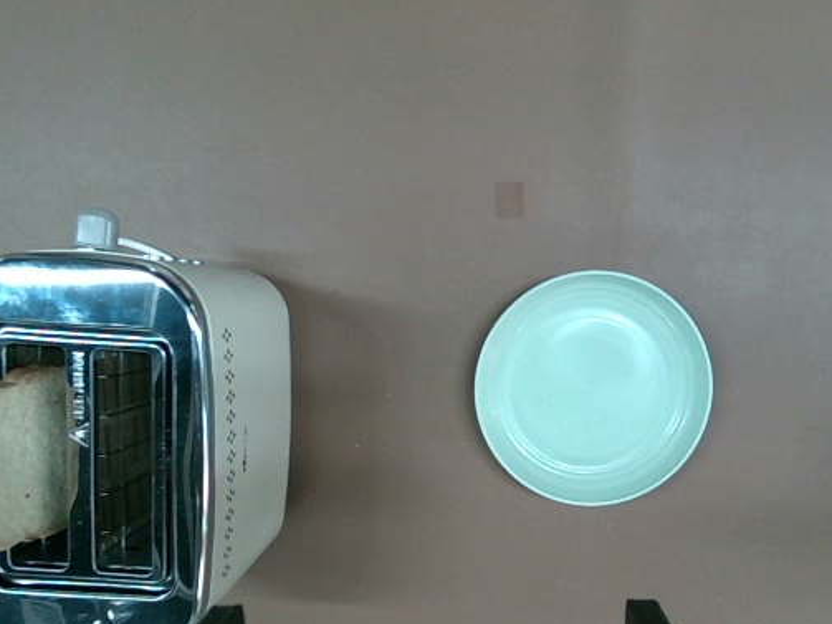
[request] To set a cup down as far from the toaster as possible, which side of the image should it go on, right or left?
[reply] right
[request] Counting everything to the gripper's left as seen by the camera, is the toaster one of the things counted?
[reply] yes
